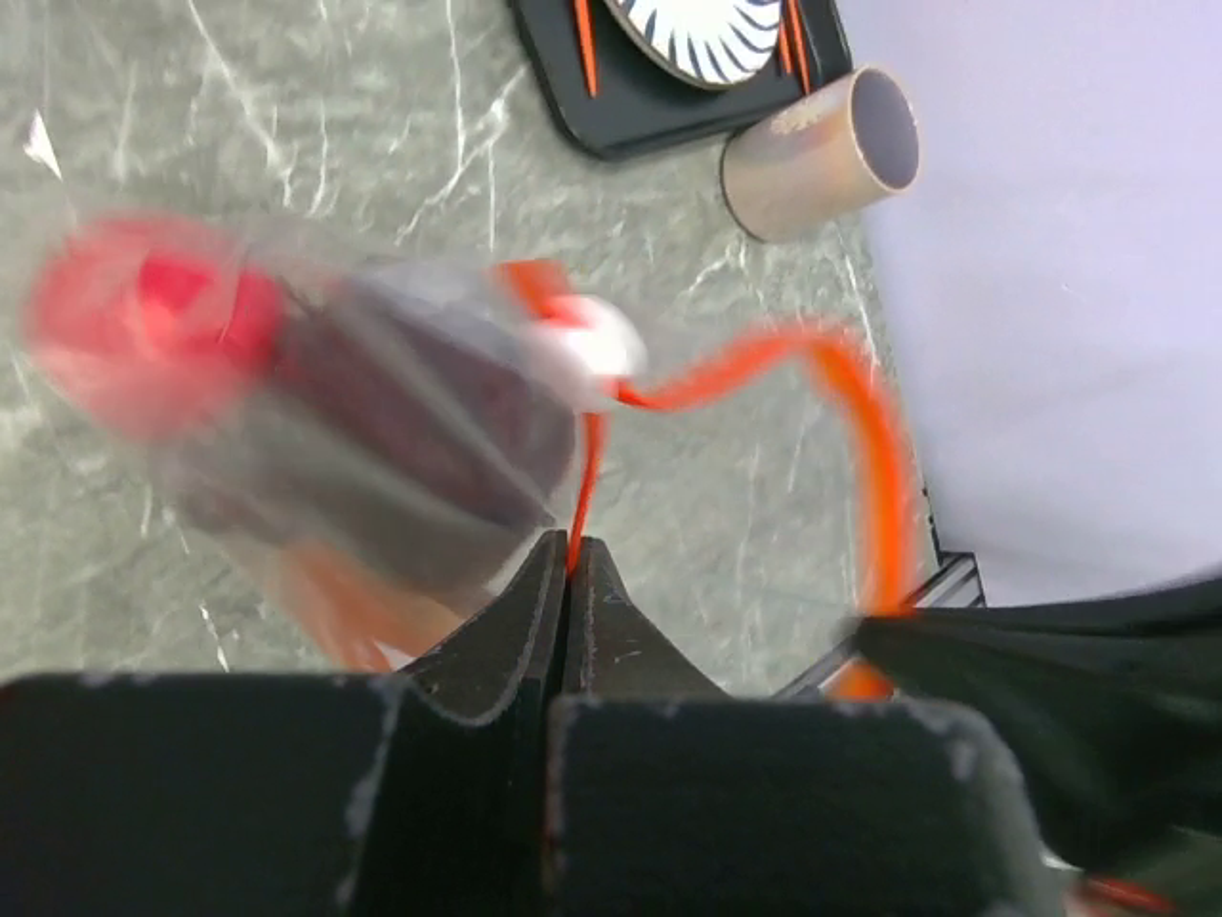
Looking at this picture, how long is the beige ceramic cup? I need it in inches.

5.4 inches.

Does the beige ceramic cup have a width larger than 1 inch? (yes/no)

Yes.

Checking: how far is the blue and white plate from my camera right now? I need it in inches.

21.7 inches.

